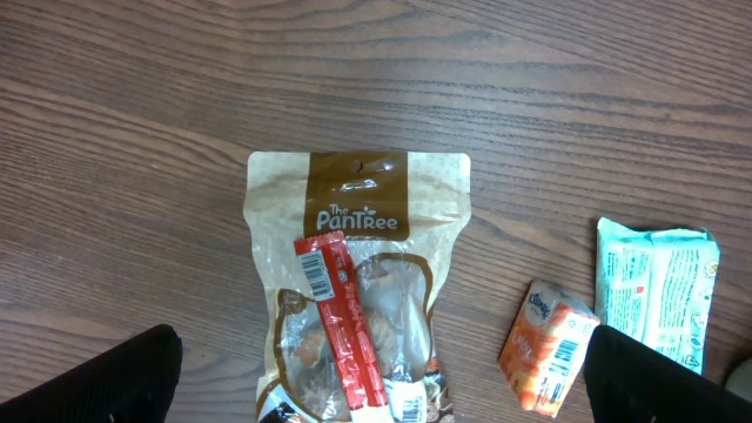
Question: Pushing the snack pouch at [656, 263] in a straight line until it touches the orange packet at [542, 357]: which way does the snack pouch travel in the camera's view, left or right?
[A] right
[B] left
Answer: B

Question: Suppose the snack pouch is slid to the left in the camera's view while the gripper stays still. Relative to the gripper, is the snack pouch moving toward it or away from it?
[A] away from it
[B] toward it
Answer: B

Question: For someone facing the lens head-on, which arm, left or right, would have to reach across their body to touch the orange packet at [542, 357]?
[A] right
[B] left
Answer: A

